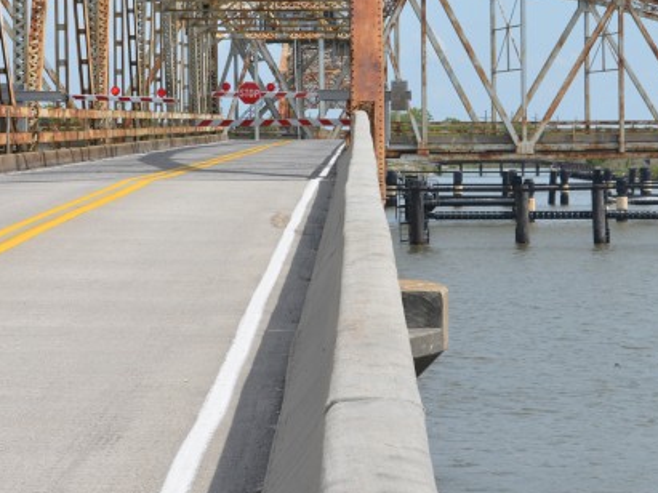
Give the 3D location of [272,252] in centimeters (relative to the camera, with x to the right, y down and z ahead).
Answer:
(-58, 6, 1723)

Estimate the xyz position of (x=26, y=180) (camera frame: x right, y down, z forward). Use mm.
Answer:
(-5276, -1182, 29084)

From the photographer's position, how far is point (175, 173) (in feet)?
101

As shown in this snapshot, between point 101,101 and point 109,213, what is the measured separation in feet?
98.3

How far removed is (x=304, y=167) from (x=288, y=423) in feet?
86.4

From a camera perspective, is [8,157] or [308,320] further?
[8,157]

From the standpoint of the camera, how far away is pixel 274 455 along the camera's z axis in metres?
7.97

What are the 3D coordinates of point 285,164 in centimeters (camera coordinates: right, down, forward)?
(-95, -183, 3619)

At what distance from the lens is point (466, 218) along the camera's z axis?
7791cm

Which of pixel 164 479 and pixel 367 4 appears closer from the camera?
pixel 164 479

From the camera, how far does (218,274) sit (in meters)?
15.5

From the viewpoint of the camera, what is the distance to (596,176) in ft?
233

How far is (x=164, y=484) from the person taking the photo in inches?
318

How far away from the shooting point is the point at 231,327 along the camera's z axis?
12.5 m

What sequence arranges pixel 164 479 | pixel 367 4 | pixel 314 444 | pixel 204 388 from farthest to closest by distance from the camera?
pixel 367 4 → pixel 204 388 → pixel 164 479 → pixel 314 444

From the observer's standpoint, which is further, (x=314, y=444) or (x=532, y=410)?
(x=532, y=410)

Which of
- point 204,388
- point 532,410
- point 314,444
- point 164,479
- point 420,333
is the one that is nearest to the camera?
point 314,444

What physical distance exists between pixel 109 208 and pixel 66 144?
58.1ft

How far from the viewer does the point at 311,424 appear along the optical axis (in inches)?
276

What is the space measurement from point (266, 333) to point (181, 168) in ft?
68.0

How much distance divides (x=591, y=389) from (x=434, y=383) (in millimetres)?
2827

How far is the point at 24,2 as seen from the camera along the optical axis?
45696 mm

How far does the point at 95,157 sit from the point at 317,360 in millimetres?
33041
